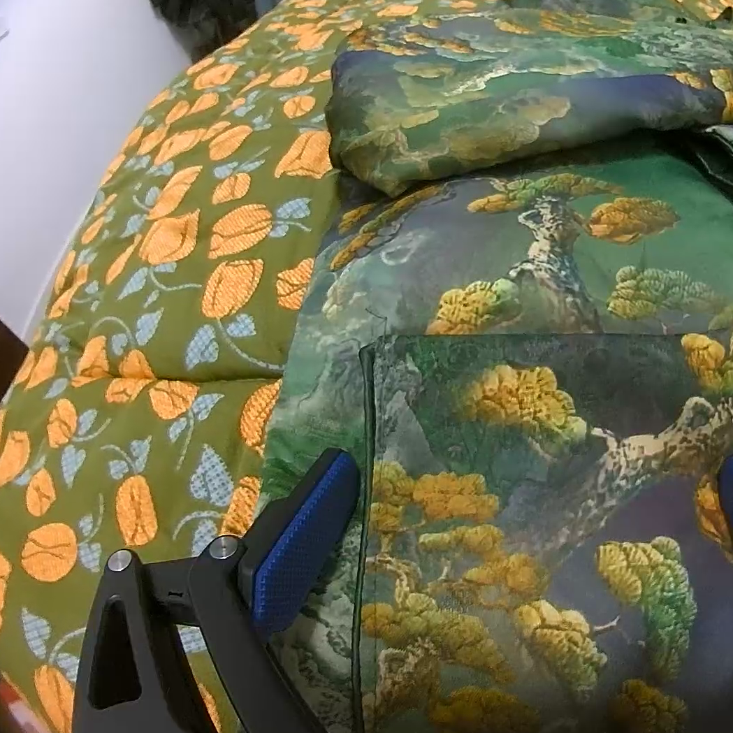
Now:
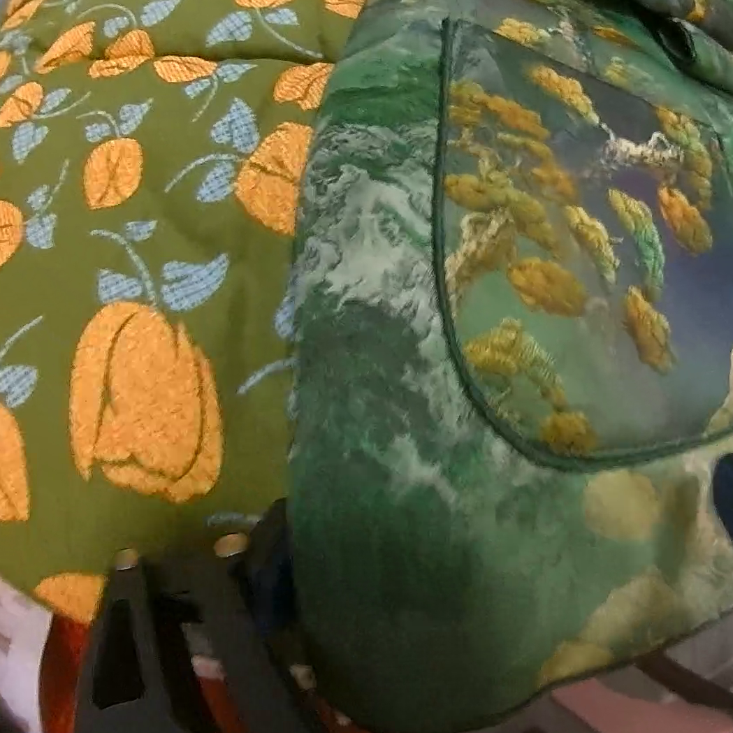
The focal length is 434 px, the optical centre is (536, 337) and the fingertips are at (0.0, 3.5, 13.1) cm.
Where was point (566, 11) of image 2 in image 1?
[548, 206]
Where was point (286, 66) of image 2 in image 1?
[249, 392]
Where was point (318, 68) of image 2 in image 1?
[272, 397]
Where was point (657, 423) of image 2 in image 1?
out of view
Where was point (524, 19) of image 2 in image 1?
[472, 276]
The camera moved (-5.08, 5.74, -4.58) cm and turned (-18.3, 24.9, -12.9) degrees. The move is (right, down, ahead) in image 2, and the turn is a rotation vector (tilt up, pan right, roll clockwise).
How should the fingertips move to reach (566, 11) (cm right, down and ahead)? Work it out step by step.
Same point in image 1: (548, 206)
Lens distortion: noticeable, but triangulation still works here
Without the rotation = (548, 206) rotated by (18.3, -24.9, 12.9) degrees = (390, -4)
Parallax in x = 390 - 566 = -176 px
Pixels from centre = 390 - 536 = -146 px
Depth = (focal length * move right - pixels from centre * move ahead) / parallax = (434 * (-5.08) - (-146) * (-4.58)) / (-176) = (-2204.72 - 668.68) / (-176) = -2873.4 / (-176) = 16.3 cm
Right of the camera ~ 1.4 cm
Down from the camera ~ -15.5 cm
From the fingertips = (right, down, depth) - fingertips = (1.4, -15.5, 16.3) - (0.0, 3.5, 13.1) = (1.4, -19.0, 3.2) cm
Between the fingers? no
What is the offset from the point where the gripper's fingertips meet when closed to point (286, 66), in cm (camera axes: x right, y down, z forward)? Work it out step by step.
Same point in image 1: (249, 392)
Lens distortion: noticeable, but triangulation still works here
Without the rotation = (249, 392) rotated by (18.3, -24.9, 12.9) degrees = (-188, 99)
Parallax in x = -188 - 286 = -474 px
Pixels from centre = -188 - 536 = -724 px
Depth = (focal length * move right - pixels from centre * move ahead) / parallax = (434 * (-5.08) - (-724) * (-4.58)) / (-474) = (-2204.72 - 3315.92) / (-474) = -5520.64 / (-474) = 11.6 cm
Right of the camera ~ -9.2 cm
Down from the camera ~ -9.9 cm
From the fingertips = (right, down, depth) - fingertips = (-9.2, -9.9, 11.6) - (0.0, 3.5, 13.1) = (-9.2, -13.4, -1.5) cm
Between the fingers? no
